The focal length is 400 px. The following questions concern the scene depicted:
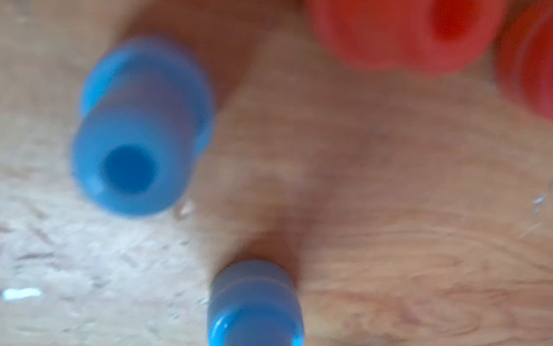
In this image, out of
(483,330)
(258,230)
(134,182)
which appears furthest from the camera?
(483,330)

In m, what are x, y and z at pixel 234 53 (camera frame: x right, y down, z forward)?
(-0.010, -0.025, 0.090)

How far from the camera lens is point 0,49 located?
0.269 ft

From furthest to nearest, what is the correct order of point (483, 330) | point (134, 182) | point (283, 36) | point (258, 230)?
point (483, 330), point (258, 230), point (283, 36), point (134, 182)

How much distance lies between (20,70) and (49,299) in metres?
0.060

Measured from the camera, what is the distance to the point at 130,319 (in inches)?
4.56

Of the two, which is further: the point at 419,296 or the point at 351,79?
the point at 419,296

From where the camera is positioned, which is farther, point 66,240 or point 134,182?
point 66,240

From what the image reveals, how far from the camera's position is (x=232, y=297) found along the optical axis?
10.2cm

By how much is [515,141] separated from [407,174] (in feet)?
0.102

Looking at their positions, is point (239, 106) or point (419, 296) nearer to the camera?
point (239, 106)

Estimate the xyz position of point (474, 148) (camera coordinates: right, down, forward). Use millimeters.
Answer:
(54, -6, 110)

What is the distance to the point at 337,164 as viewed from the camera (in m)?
0.105

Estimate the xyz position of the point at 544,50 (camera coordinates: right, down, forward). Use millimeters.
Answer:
(58, -25, 87)

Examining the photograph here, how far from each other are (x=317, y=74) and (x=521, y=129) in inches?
2.36

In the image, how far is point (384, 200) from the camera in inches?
4.42

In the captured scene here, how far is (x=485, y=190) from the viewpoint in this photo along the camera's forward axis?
11.7 centimetres

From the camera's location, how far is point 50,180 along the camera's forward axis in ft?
0.312

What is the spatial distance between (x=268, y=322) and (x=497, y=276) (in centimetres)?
8.1

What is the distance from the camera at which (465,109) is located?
0.345 ft

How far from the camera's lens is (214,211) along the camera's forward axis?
10.6 centimetres

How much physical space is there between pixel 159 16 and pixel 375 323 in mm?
107

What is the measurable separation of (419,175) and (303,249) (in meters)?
0.038
